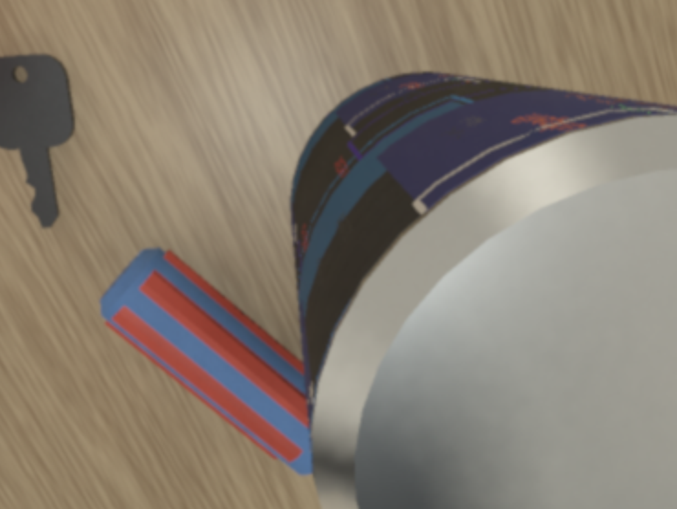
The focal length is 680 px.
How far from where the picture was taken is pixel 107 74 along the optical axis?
6.65 inches

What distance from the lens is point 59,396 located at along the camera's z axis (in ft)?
0.635

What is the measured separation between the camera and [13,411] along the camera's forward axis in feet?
0.635

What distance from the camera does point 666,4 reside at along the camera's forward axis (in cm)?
17.8

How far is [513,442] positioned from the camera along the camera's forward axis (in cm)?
6.8

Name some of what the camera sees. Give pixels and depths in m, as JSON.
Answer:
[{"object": "can", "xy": [575, 374], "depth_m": 0.066}, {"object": "screwdriver", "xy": [213, 352], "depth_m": 0.168}]
